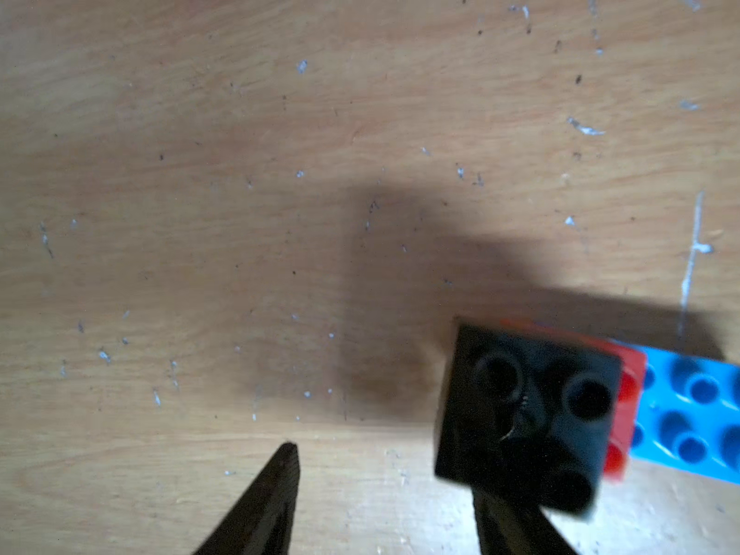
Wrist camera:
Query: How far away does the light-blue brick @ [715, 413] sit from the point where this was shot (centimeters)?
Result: About 8.8 cm.
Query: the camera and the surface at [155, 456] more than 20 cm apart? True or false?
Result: false
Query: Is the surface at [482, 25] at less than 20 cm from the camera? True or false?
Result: true
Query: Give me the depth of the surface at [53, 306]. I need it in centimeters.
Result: Somewhere near 15.1 cm.
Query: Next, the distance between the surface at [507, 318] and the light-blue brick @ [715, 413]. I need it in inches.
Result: 2.4 in or so.
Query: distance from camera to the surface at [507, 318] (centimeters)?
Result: It's 11.5 cm away.
